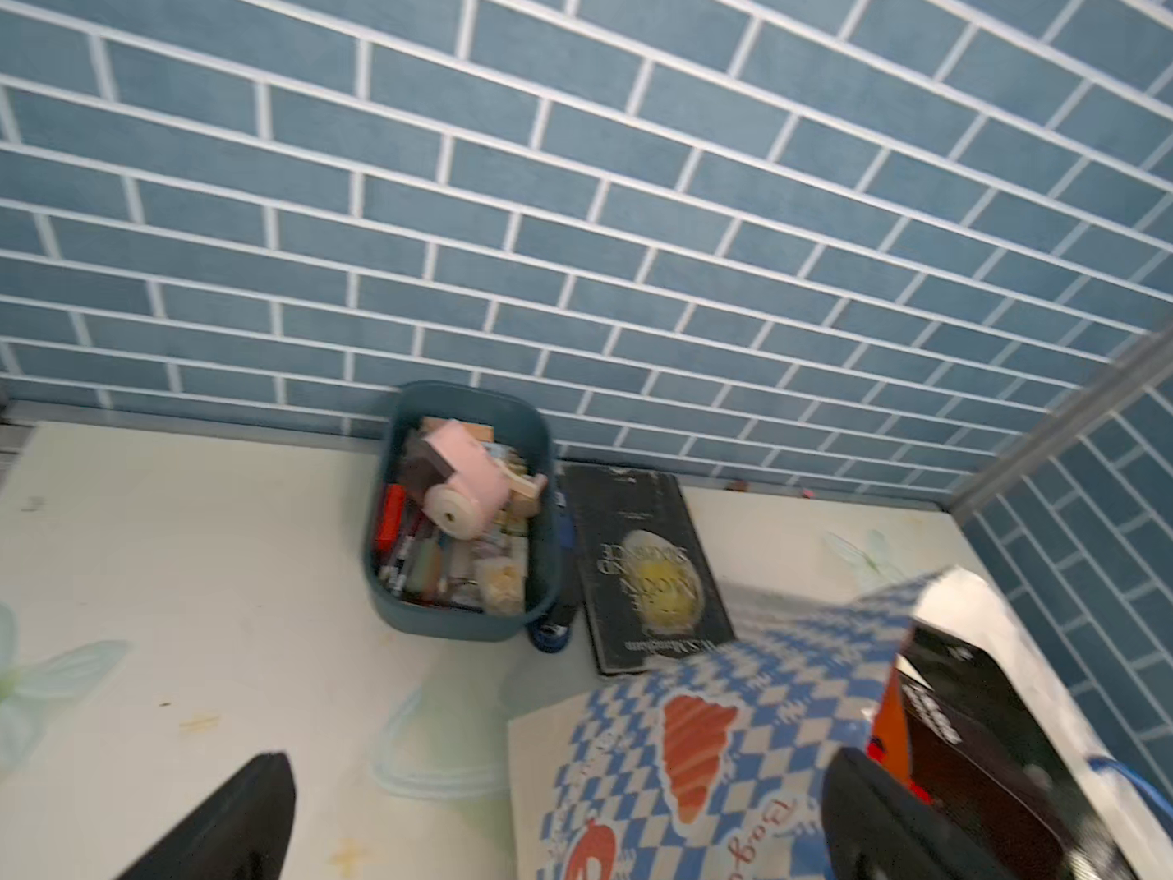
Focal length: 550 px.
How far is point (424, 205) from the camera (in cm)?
43.9
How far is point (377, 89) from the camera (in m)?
0.372
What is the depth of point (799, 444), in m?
0.716
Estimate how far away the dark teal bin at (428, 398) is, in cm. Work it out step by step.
Physical span ≈ 24.0 cm
Edge pixels: (454, 637), (481, 389)
Span in the image = sqrt((481 - 454)^2 + (637 - 389)^2) = 249 px
Depth = focal length * physical span / span in the image = 550 * 24.0 / 249 = 53.0 cm
